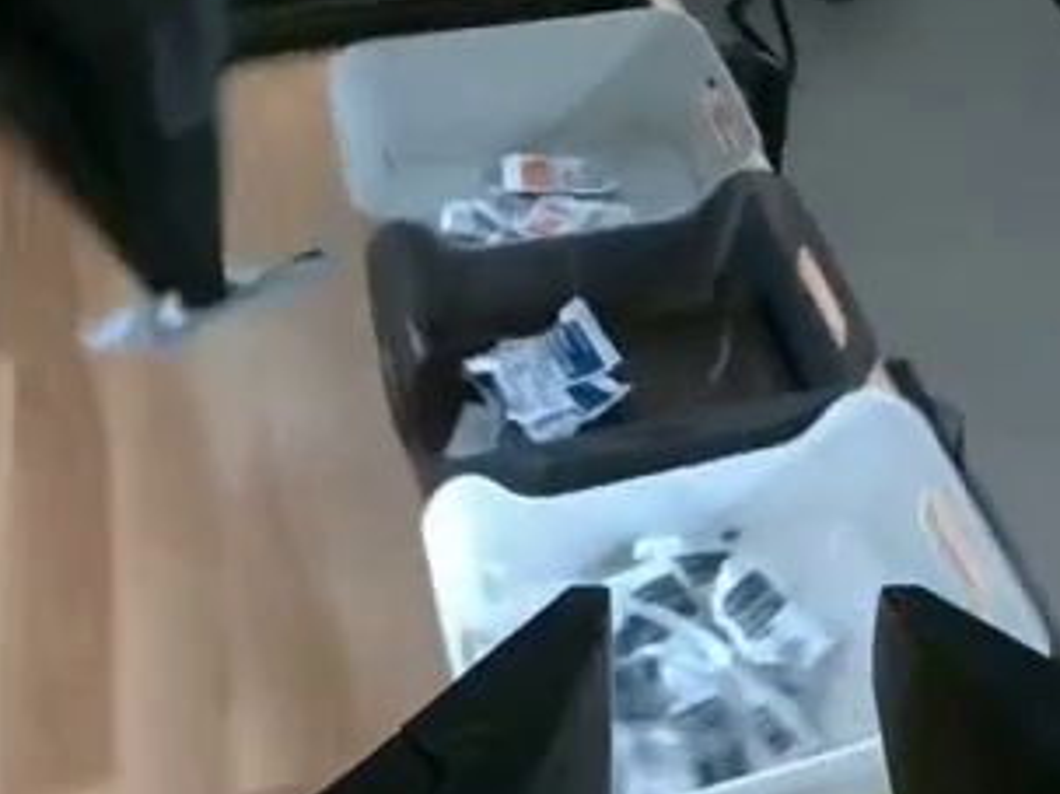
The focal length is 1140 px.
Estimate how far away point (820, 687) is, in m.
0.441
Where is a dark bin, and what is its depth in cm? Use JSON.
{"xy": [711, 288], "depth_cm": 57.9}
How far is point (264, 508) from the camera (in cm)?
49.8
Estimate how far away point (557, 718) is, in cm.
7.6
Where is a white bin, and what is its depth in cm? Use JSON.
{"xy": [603, 85], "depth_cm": 62.9}
